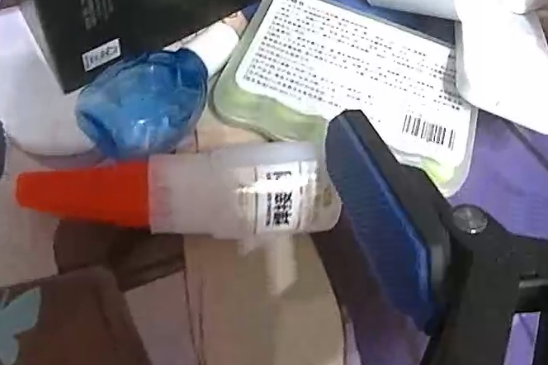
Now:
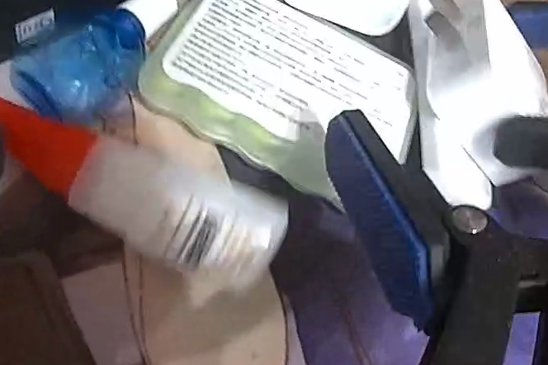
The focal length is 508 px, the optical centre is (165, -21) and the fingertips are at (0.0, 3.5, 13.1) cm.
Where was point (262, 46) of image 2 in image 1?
[327, 50]
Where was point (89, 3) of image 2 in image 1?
[152, 32]
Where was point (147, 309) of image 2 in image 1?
[207, 320]
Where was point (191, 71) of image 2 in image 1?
[263, 82]
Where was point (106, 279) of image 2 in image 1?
[168, 291]
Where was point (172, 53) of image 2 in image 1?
[242, 67]
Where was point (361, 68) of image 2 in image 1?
[422, 58]
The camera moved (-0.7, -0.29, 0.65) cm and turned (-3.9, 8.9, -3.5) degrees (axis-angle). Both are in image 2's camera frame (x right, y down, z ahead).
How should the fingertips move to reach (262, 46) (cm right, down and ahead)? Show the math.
In image 1: (327, 50)
Lens distortion: too large to triangulate
Depth ≈ 14.5 cm
Right of the camera = (x − centre x) × depth / focal length = (262 − 165) × 14.5 / 508 = 2.8 cm
Down from the camera = (y − centre y) × depth / focal length = (46 − (-21)) × 14.5 / 508 = 1.9 cm
From the fingertips = (right, down, depth) − fingertips = (2.8, 1.9, 14.5) − (0.0, 3.5, 13.1) = (2.8, -1.6, 1.4) cm
If I closed now, would that point be between the fingertips? no
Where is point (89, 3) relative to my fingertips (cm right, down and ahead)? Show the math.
In image 1: (152, 32)
Lens distortion: small
Corrected for the turn = (152, 32) rotated by (3.9, -8.9, 3.5) degrees = (70, -6)
Shift in x = 70 − 89 = -19 px
Pixels from centre = 70 − 165 = -95 px
Depth = (focal length × move right − pixels from centre × move ahead) / shift = (508 × (-0.7) − (-95) × 0.65) / (-19) = (-355.6 − (-61.75)) / (-19) = -293.85 / (-19) = 15.5 cm
Right of the camera = (x − centre x) × depth / focal length = (89 − 165) × 15.5 / 508 = -2.3 cm
Down from the camera = (y − centre y) × depth / focal length = (3 − (-21)) × 15.5 / 508 = 0.7 cm
From the fingertips = (right, down, depth) − fingertips = (-2.3, 0.7, 15.5) − (0.0, 3.5, 13.1) = (-2.3, -2.8, 2.4) cm
If I closed now, would that point be between the fingertips? no
